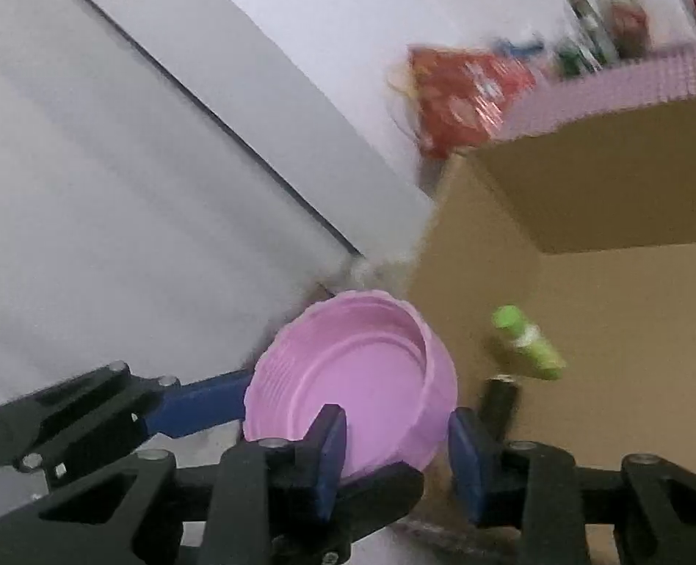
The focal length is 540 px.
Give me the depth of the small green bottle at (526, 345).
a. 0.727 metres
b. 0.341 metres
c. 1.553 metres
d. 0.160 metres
b
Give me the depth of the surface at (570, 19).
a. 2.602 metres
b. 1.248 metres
b
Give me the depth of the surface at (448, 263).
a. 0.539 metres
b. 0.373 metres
b
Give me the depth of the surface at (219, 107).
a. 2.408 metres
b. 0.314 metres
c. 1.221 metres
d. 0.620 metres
c
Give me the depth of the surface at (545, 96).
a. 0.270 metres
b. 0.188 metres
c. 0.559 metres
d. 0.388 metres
c
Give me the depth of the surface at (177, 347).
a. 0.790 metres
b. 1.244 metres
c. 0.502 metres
b
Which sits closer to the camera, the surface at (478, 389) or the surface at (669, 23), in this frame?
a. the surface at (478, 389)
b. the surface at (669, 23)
a
